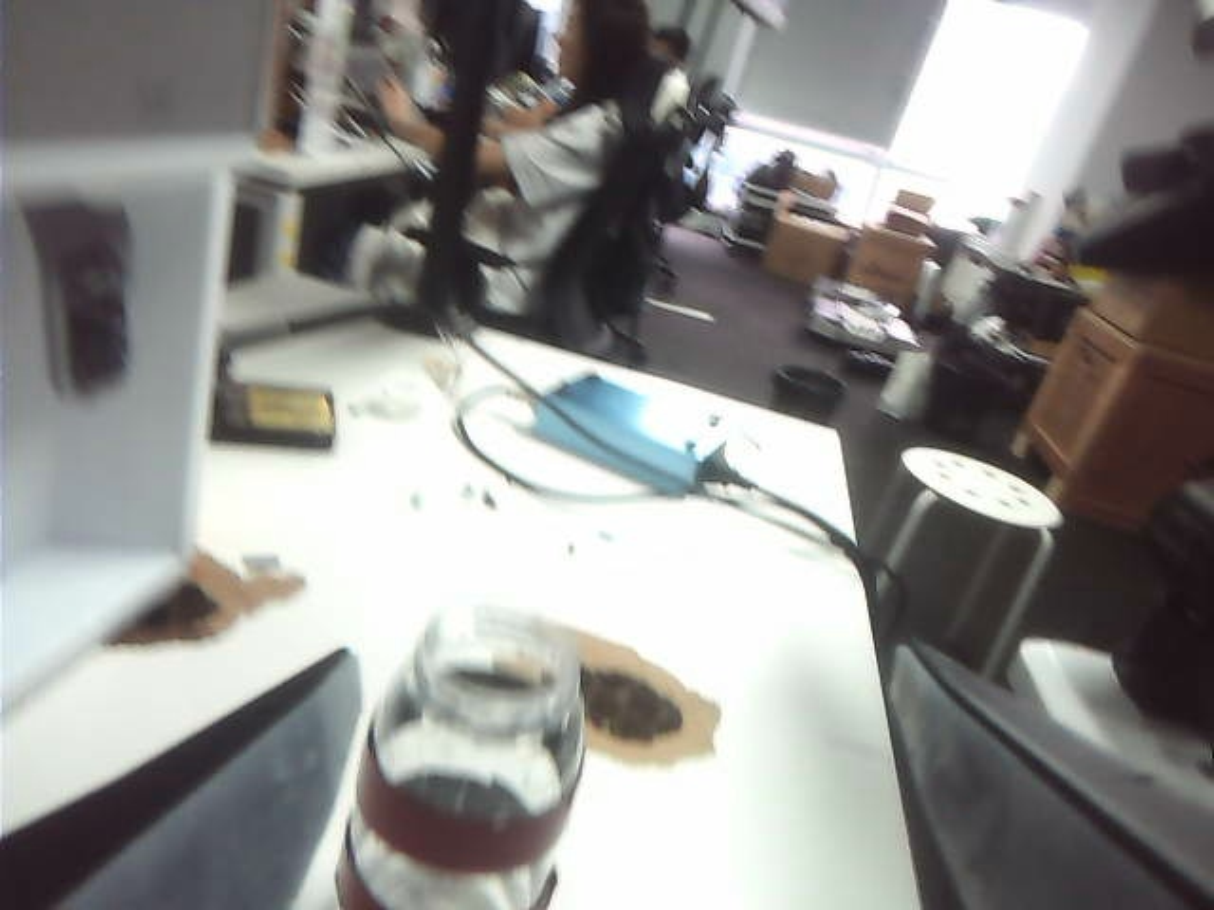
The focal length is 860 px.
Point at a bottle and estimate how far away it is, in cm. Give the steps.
Position in the image: (475, 749)
Edge pixels: (364, 747), (574, 791)
Size in the image = sqrt((574 - 364)^2 + (791 - 747)^2) = 215 px
Real size ≈ 6.1 cm
Depth = focal length * real size / size in the image = 860 * 6.1 / 215 = 24.4 cm
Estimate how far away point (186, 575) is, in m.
0.443
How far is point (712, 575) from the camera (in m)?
0.565
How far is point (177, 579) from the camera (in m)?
0.420
